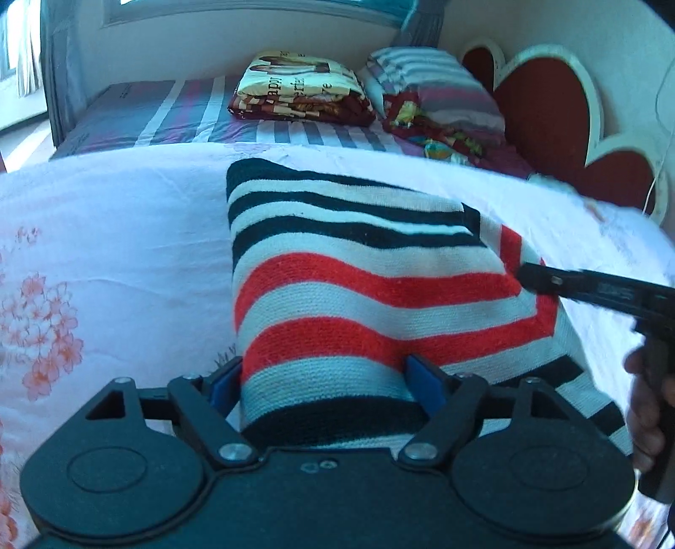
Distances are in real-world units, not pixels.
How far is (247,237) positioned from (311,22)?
167.8cm

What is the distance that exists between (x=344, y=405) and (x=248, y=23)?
1.73m

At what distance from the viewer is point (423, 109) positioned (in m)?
1.04

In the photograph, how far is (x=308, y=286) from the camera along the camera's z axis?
0.13m

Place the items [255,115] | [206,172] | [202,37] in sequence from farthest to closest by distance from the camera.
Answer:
[202,37] > [255,115] > [206,172]

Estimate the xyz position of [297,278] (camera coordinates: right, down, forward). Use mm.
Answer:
(-14, -4, 136)

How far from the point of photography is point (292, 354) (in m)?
0.12

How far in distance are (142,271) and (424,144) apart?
1.09m

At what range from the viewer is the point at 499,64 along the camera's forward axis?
3.821 ft

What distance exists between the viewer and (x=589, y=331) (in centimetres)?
24.3

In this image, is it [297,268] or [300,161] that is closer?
[297,268]

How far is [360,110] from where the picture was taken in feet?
3.28

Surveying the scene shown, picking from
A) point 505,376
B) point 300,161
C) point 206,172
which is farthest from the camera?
point 300,161

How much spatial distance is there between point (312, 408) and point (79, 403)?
0.456 ft

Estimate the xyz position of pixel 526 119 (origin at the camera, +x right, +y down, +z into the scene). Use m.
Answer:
(0.931, -0.794, 1.118)

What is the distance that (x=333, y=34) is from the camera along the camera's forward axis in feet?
4.11

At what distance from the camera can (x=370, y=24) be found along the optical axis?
1239 millimetres

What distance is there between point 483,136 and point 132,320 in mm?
1367

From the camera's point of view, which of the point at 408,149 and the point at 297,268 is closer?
the point at 297,268

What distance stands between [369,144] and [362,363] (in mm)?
988

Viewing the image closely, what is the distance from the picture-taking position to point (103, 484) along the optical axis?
47 mm

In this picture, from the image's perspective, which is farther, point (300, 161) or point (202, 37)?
point (202, 37)

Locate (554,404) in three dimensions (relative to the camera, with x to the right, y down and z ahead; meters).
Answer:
(0.067, 0.035, 0.071)
